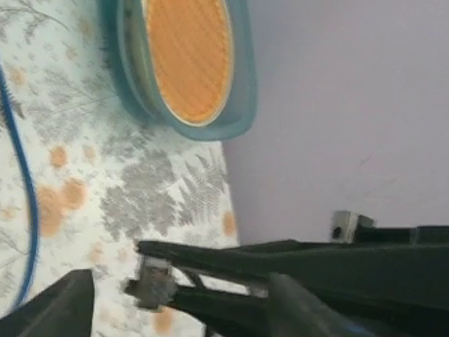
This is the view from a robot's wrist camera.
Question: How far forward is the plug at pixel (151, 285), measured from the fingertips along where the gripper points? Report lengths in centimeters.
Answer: 0.9 centimeters.

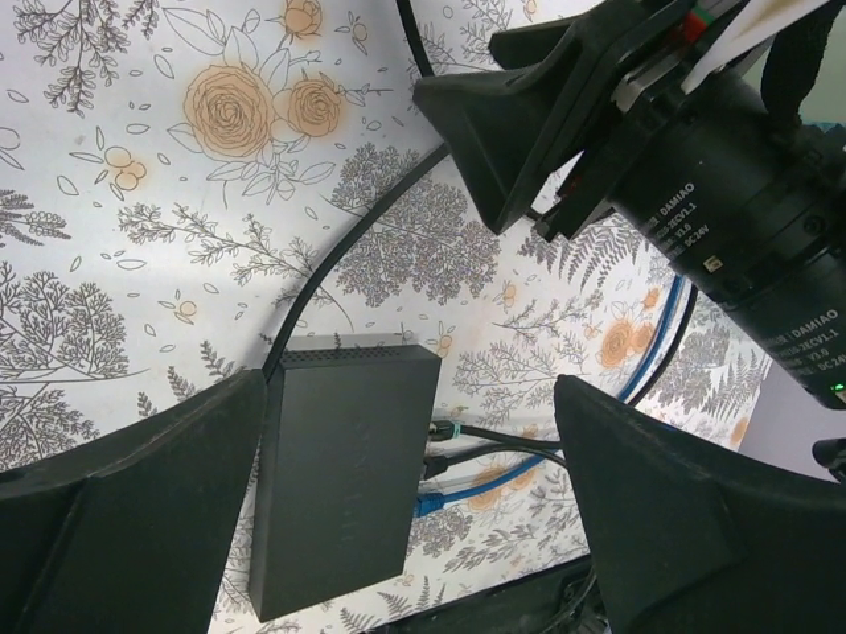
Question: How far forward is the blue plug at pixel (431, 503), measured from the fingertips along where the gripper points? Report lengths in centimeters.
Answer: 5.2 centimeters.

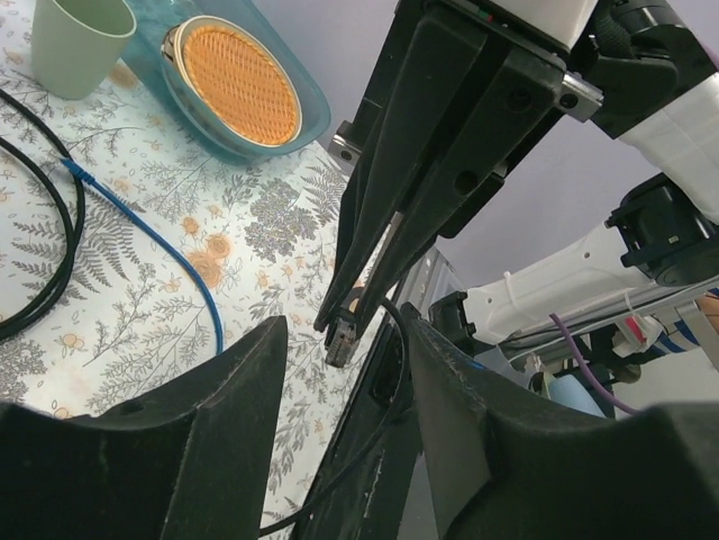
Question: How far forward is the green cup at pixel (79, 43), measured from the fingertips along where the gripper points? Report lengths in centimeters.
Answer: 33.7 centimeters.

